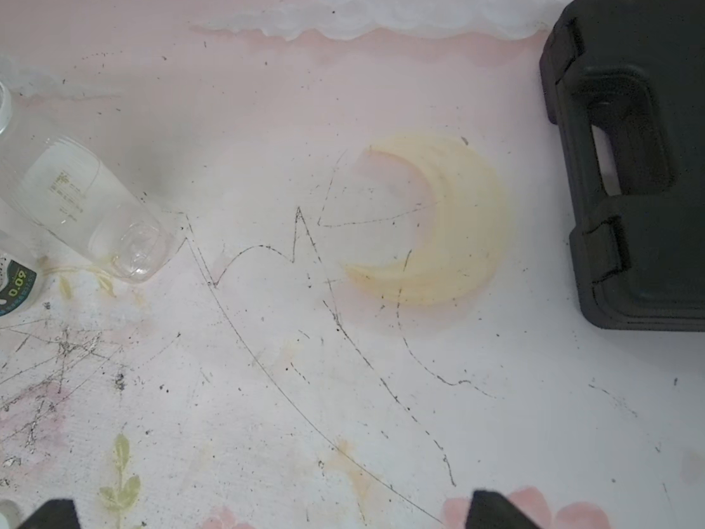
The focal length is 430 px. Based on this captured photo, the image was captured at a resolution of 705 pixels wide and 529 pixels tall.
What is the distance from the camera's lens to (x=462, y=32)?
17.69 inches

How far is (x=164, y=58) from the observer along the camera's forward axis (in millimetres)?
456

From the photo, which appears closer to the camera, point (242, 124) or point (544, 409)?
point (544, 409)

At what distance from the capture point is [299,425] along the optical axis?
1.064 feet

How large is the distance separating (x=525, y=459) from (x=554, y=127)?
0.254m

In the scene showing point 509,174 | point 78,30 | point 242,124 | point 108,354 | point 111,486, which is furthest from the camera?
point 78,30

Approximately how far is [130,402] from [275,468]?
0.134m

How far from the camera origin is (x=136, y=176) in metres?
0.404

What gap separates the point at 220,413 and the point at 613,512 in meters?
0.271

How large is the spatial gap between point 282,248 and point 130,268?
134 millimetres

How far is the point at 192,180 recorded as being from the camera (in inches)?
15.80

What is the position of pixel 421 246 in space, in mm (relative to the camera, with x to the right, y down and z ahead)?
(52, -14, 373)

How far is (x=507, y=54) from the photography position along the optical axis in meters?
0.437

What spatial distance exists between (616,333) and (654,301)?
59 mm

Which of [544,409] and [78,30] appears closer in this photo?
[544,409]

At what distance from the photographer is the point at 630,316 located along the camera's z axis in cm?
30.8

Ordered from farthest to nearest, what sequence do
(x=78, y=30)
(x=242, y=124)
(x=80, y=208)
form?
1. (x=78, y=30)
2. (x=242, y=124)
3. (x=80, y=208)

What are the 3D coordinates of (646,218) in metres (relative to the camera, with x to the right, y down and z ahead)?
(0.176, -0.026, 0.307)

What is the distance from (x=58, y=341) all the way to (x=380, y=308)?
292 millimetres

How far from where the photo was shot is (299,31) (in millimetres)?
460

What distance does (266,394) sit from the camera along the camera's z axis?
0.332 metres

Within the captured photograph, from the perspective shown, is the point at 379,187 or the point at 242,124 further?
the point at 242,124

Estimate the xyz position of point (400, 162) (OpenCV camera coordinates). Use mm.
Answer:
(38, -85, 401)
